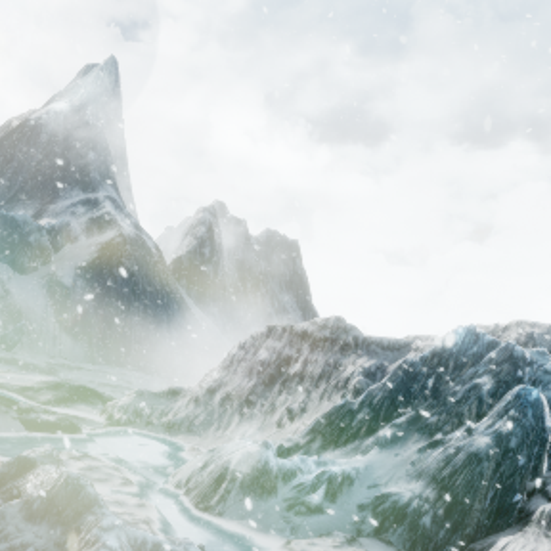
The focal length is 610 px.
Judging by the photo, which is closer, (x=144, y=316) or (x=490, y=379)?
(x=490, y=379)

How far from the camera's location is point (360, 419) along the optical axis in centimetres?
1720

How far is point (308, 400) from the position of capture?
70.2ft

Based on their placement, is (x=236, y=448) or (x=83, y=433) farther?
(x=83, y=433)

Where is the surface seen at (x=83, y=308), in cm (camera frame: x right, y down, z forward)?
(-1377, 242, 4163)

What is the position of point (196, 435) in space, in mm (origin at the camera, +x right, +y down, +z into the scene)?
(-2825, 5519, 20708)

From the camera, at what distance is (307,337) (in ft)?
77.3

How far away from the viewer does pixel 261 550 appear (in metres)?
11.4

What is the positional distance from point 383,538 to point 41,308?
1281 inches

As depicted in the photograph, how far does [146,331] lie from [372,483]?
31028 millimetres

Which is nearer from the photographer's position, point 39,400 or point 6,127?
point 39,400

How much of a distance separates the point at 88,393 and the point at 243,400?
21.6 feet

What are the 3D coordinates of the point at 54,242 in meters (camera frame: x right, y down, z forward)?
(-17.82, -2.66, 46.74)

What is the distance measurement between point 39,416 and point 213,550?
27.1 feet

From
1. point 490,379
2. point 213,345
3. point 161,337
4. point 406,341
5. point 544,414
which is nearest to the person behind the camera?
point 544,414

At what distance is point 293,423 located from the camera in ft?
67.8

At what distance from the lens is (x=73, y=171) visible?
5891cm

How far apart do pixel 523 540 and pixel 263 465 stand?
515cm

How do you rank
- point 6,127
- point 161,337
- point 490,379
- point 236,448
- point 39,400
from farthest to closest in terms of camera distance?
point 6,127, point 161,337, point 39,400, point 490,379, point 236,448

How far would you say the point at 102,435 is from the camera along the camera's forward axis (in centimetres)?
1879

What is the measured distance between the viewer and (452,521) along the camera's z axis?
1341cm

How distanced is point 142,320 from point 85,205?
1568 centimetres

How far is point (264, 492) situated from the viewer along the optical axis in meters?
13.2
